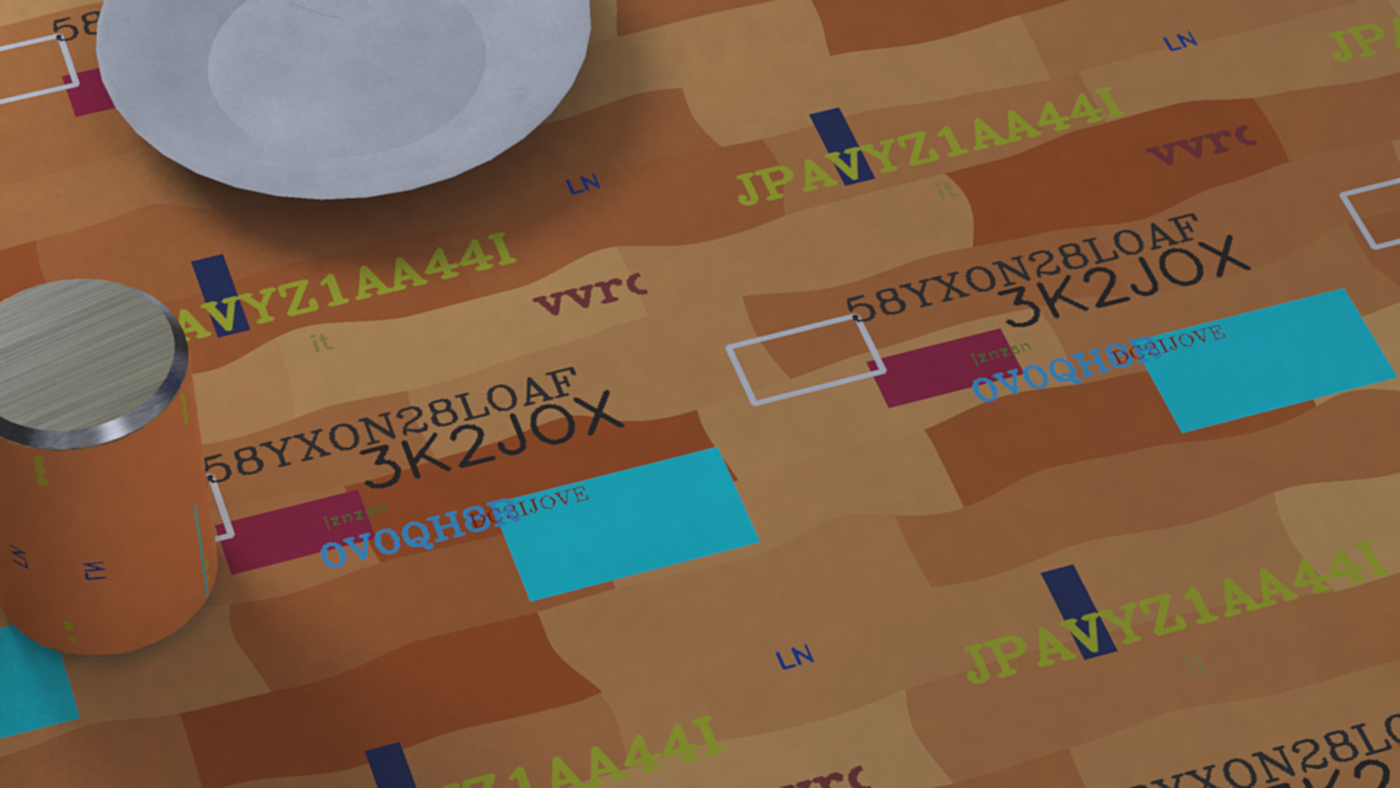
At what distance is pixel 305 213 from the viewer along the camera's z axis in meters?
1.59

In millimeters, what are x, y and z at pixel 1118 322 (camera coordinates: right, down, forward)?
(147, -25, 1551)

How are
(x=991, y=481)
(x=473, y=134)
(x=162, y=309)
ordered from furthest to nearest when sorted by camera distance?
(x=473, y=134), (x=991, y=481), (x=162, y=309)

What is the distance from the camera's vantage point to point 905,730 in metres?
1.43

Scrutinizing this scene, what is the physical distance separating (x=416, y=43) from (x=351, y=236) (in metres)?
0.10

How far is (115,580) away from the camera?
1421 mm

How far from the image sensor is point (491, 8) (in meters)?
1.66

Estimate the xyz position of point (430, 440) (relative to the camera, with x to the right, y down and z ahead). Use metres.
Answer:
(-0.093, 0.016, 1.516)

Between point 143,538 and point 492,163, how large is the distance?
256 mm

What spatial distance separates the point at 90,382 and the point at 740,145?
31.9 cm

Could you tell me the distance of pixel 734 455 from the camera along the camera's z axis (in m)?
1.51

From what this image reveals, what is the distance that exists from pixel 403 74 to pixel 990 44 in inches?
8.64

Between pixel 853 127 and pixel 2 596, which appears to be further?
pixel 853 127

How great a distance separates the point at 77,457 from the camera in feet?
4.51

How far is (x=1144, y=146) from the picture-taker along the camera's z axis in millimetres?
1611

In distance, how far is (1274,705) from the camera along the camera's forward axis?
1.43 m

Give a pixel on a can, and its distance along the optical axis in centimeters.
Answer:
[100,470], 138.2 centimeters

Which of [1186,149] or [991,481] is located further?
[1186,149]
